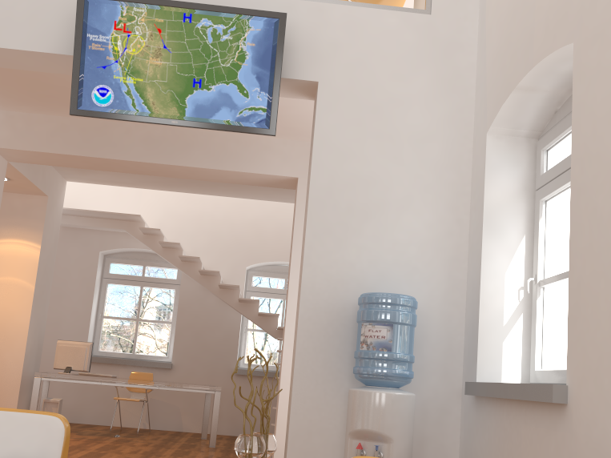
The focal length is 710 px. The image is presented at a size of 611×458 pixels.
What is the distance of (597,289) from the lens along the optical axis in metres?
2.91

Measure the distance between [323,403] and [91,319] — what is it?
7202 millimetres

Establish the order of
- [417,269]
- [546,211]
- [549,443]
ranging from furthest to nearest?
[417,269] > [546,211] > [549,443]

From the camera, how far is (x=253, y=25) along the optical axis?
4.82 metres

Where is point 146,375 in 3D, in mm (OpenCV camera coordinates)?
(-2312, 2131, 10272)

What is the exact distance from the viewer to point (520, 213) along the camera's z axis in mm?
4618

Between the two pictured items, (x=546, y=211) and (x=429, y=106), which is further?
(x=429, y=106)

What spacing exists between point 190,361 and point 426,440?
22.2 feet

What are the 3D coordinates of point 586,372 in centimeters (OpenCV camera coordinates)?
(117, 60, 293)

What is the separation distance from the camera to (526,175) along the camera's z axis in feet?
15.3

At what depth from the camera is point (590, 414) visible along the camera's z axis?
2851mm

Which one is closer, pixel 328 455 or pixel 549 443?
pixel 549 443

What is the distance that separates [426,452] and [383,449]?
1.86ft

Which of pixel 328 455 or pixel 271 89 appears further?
pixel 271 89

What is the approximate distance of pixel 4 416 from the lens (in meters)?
3.39

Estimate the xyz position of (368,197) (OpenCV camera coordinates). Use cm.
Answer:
(43, -22, 489)

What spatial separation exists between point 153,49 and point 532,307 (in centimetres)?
300

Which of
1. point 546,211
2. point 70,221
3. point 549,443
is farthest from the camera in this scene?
point 70,221

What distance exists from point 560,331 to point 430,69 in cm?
203

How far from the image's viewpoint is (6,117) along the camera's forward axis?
735 centimetres

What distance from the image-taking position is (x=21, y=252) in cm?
908

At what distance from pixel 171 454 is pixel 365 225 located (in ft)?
13.9

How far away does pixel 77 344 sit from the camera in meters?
8.96
